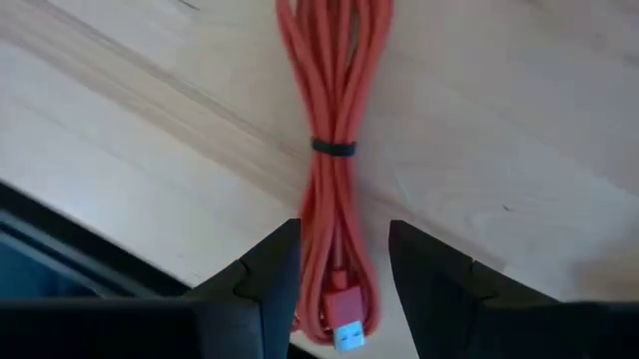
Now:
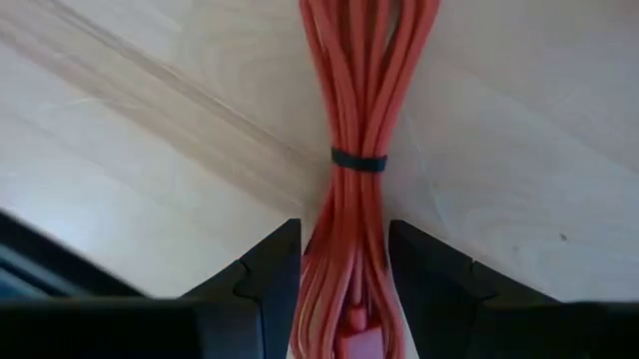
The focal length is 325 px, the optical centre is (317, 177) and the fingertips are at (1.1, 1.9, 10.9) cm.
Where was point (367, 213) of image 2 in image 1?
[342, 192]
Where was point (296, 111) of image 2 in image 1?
[278, 108]
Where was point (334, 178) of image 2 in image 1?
[314, 162]
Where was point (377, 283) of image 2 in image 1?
[355, 252]
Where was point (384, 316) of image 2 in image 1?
[362, 279]
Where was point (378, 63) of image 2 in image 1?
[342, 68]
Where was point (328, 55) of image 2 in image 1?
[304, 65]
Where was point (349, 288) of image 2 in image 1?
[330, 255]
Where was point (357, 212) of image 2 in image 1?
[334, 192]
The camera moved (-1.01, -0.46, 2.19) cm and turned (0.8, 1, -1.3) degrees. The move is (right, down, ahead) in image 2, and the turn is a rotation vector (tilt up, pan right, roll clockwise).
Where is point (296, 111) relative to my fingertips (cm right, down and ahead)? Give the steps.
Match in image 1: (278, 108)
Lens distortion: small
With the camera's turn undone = (278, 108) rotated by (-0.8, -1, 1.3) degrees = (274, 112)
Parallax in x = 274 − 296 = -22 px
Pixels from centre = 274 − 317 = -43 px
Depth = (focal length × move right − pixels from centre × move ahead) ÷ parallax = (325 × (-1.01) − (-43) × 2.19) ÷ (-22) = (-328.25 − (-94.17)) ÷ (-22) = -234.08 ÷ (-22) = 10.6 cm
Right of the camera = (x − centre x) × depth ÷ focal length = (296 − 317) × 10.6 ÷ 325 = -0.7 cm
Down from the camera = (y − centre y) × depth ÷ focal length = (111 − 177) × 10.6 ÷ 325 = -2.2 cm
Offset = (right, down, depth) − fingertips = (-0.7, -2.2, 10.6) − (1.1, 1.9, 10.9) = (-1.8, -4.1, -0.3) cm
Between the fingers? no
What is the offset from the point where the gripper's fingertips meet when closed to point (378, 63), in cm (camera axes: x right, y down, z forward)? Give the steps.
Match in image 1: (342, 68)
Lens distortion: small
With the camera's turn undone = (342, 68) rotated by (-0.8, -1, 1.3) degrees = (339, 74)
Parallax in x = 339 − 378 = -39 px
Pixels from centre = 339 − 317 = 22 px
Depth = (focal length × move right − pixels from centre × move ahead) ÷ parallax = (325 × (-1.01) − 22 × 2.19) ÷ (-39) = (-328.25 − 48.18) ÷ (-39) = -376.43 ÷ (-39) = 9.7 cm
Right of the camera = (x − centre x) × depth ÷ focal length = (378 − 317) × 9.7 ÷ 325 = 1.8 cm
Down from the camera = (y − centre y) × depth ÷ focal length = (63 − 177) × 9.7 ÷ 325 = -3.4 cm
Offset = (right, down, depth) − fingertips = (1.8, -3.4, 9.7) − (1.1, 1.9, 10.9) = (0.7, -5.3, -1.2) cm
Between the fingers? no
